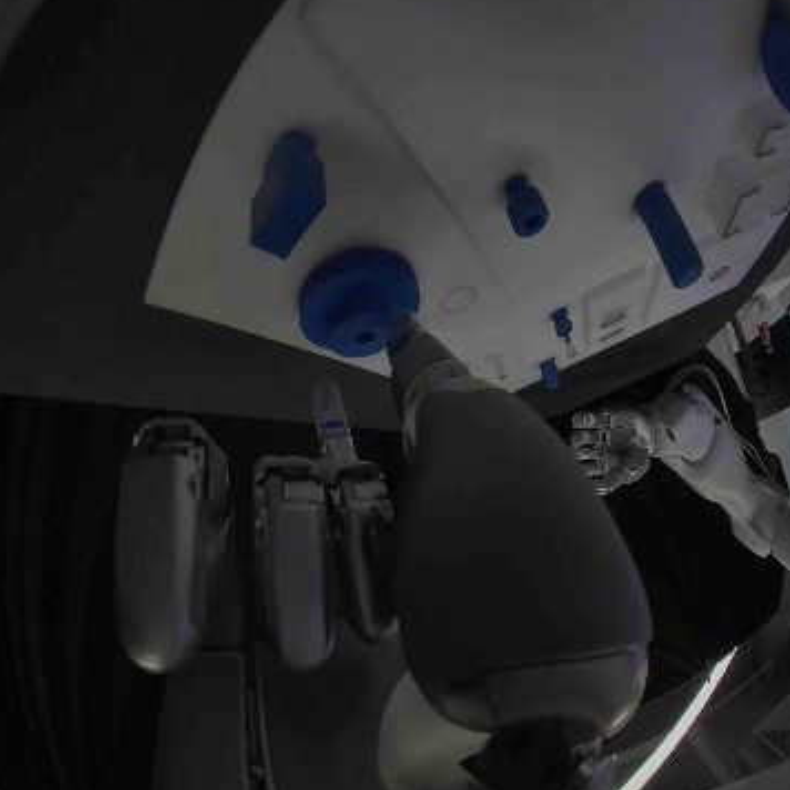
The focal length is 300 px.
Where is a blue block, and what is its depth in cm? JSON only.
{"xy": [287, 191], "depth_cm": 6.5}
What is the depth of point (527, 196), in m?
0.087
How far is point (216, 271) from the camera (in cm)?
10.8
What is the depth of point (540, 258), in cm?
13.3
